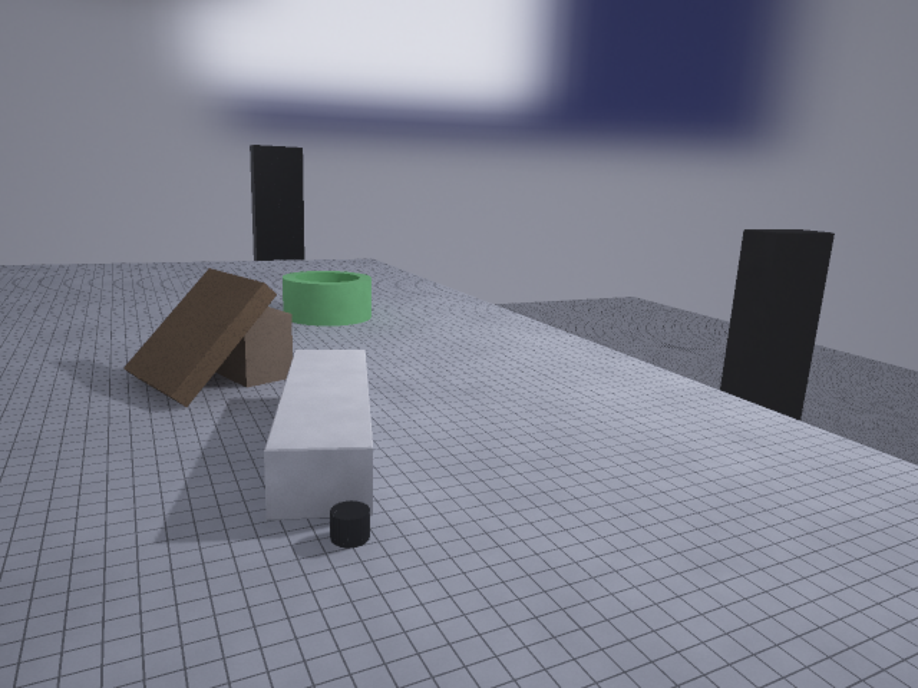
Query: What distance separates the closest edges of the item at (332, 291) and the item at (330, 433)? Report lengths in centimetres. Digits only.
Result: 24.5
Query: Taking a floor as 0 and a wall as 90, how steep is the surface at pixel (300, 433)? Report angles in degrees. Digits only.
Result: 0
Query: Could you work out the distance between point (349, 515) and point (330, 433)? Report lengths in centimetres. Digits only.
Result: 5.0
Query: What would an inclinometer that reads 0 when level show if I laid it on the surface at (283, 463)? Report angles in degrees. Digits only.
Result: 90
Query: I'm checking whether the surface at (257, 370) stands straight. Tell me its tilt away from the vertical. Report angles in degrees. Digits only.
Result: 0
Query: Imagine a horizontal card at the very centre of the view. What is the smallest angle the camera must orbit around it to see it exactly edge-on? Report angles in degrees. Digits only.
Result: 14
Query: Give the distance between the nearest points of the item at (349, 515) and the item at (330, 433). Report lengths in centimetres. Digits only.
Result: 0.9
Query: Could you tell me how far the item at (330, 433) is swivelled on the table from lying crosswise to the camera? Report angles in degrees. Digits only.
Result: 81
